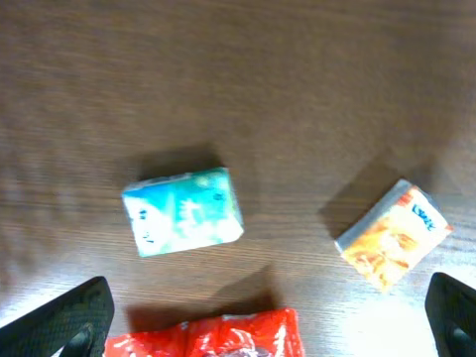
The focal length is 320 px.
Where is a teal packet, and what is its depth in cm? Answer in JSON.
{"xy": [181, 207], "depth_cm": 22.2}
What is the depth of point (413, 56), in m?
0.235
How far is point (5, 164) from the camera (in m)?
0.238
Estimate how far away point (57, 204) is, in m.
0.247
